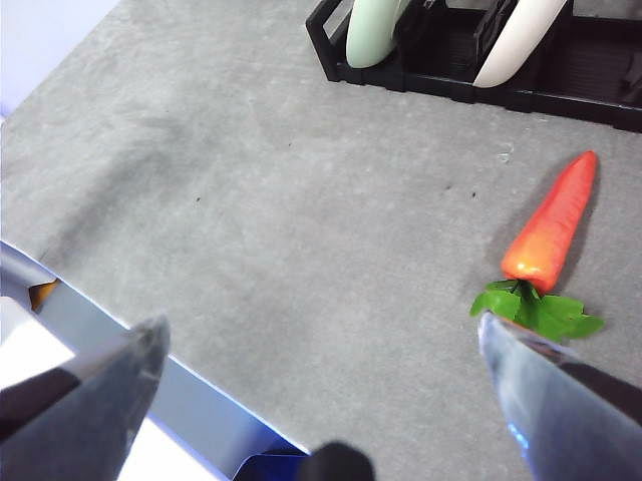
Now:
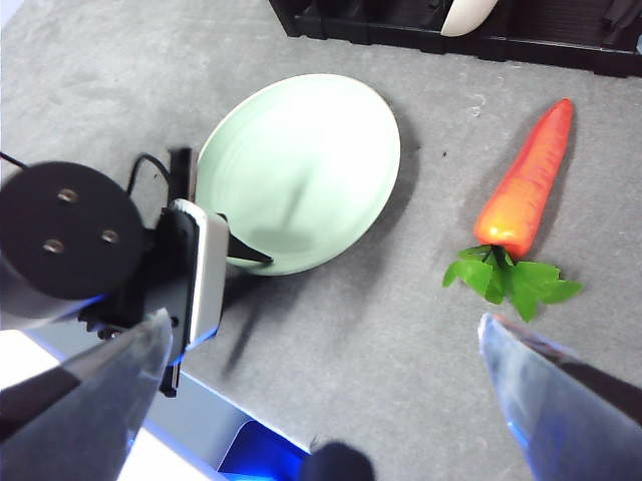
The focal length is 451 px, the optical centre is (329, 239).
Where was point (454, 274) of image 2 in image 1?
[482, 304]
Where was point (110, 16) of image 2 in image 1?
[165, 54]
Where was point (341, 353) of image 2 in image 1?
[367, 375]
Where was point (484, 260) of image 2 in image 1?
[511, 291]
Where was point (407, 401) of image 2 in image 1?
[431, 425]
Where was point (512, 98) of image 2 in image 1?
[538, 148]
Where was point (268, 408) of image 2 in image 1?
[293, 424]
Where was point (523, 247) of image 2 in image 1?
[548, 282]
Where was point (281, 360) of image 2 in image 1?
[308, 378]
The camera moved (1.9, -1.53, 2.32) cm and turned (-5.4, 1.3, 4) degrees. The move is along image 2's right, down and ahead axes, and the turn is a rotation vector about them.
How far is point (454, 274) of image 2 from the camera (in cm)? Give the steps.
Match in image 1: (482, 304)
Lens distortion: small
Without the rotation = (482, 304) rotated by (5.4, -1.3, -4) degrees = (472, 251)
Disparity in y = 251 - 274 = -23 px
Pixels from centre = 251 - 239 = 12 px
Depth = (focal length · move down - pixels from centre · move ahead) / disparity = (451 · (-1.53) - 12 · 2.32) / (-23) = (-690.03 - 27.84) / (-23) = -717.87 / (-23) = 31.2 cm
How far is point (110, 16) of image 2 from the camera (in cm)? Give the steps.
Match in image 1: (165, 54)
Lens distortion: small
Without the rotation = (165, 54) rotated by (5.4, -1.3, -4) degrees = (131, 13)
Disparity in x = 131 - 110 = 21 px
Pixels from centre = 131 - 329 = -198 px
Depth = (focal length · move right - pixels from centre · move ahead) / disparity = (451 · 1.9 - (-198) · 2.32) / 21 = (856.9 - (-459.36)) / 21 = 1316.26 / 21 = 62.7 cm
